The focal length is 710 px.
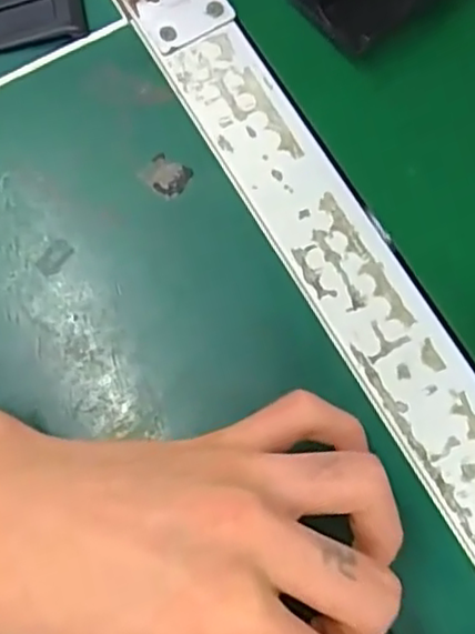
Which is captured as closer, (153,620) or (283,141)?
(153,620)

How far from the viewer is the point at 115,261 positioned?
0.980 ft

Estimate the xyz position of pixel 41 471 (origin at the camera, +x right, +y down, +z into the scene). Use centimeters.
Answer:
(-5.8, 4.6, 21.8)

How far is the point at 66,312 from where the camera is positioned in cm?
29.2

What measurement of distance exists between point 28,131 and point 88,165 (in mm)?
33

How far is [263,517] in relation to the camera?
8.00 inches

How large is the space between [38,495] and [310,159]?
6.97 inches

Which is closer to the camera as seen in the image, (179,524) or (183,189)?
(179,524)

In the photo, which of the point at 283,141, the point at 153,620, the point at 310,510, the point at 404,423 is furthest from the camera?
the point at 283,141

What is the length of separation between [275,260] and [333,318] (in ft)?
0.11

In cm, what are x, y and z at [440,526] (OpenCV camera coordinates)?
(7.6, 7.8, 26.9)

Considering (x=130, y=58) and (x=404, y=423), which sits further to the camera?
(x=130, y=58)

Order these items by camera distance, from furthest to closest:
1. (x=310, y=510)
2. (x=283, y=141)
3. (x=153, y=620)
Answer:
(x=283, y=141), (x=310, y=510), (x=153, y=620)

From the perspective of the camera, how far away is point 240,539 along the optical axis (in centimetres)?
19.9

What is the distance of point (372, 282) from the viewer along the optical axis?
11.48 inches

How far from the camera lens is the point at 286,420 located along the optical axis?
24.0 centimetres

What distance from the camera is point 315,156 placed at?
30.6 centimetres

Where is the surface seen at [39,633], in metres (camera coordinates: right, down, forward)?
(-0.053, 0.084, 0.198)

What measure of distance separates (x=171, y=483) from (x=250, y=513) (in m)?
0.03

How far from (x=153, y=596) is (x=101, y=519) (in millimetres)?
26

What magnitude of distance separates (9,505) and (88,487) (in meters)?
0.02

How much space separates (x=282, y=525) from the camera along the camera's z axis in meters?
0.20

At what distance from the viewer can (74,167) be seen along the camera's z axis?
0.31 metres
